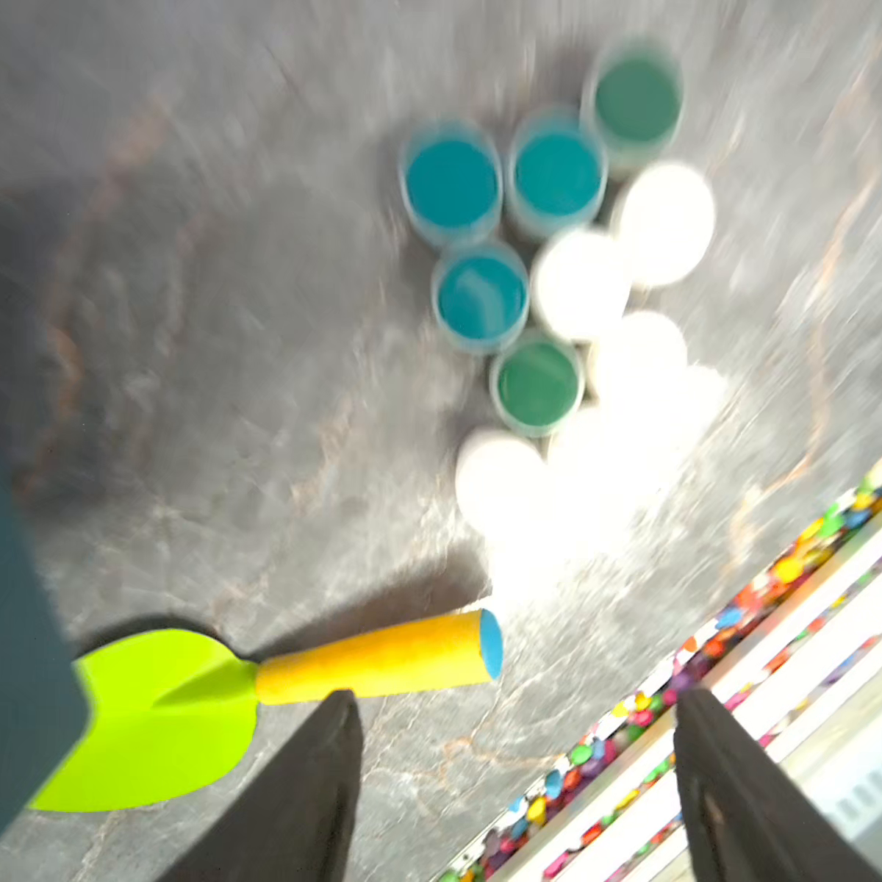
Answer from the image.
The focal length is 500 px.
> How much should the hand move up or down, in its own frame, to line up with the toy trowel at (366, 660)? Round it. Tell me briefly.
Move the gripper 7 centimetres down.
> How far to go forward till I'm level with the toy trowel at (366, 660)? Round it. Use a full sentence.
The forward distance from the fingertips along the tool axis to the toy trowel at (366, 660) is 7 centimetres.
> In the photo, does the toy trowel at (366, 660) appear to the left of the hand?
yes
